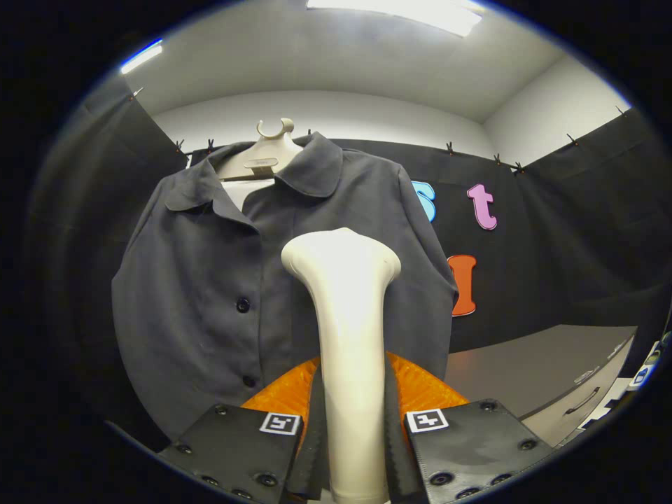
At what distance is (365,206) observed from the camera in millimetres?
276

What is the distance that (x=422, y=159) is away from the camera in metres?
1.149

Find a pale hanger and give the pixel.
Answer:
(265,157)

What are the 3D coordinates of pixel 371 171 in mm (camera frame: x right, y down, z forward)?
(48, -132, 304)

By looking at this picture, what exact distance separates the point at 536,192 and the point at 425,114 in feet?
4.986

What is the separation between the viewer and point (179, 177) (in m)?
0.307

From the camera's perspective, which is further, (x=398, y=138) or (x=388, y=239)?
(x=398, y=138)

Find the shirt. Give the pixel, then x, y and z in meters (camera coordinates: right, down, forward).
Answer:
(215, 294), at (-0.136, 0.053, 0.230)

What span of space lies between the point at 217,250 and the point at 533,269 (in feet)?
4.977

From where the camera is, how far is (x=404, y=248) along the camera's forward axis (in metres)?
0.257

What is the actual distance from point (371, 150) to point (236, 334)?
1250 mm

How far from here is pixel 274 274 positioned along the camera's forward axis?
0.242 metres

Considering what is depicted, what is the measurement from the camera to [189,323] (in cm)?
21.7

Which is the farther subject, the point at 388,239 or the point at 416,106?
the point at 416,106

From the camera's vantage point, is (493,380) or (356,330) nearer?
(356,330)

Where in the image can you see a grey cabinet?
(545, 378)

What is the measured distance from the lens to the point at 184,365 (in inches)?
7.72

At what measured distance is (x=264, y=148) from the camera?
33.4 cm

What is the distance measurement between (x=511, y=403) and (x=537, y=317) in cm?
122.9

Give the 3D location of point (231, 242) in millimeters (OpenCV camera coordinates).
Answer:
(-123, -14, 249)
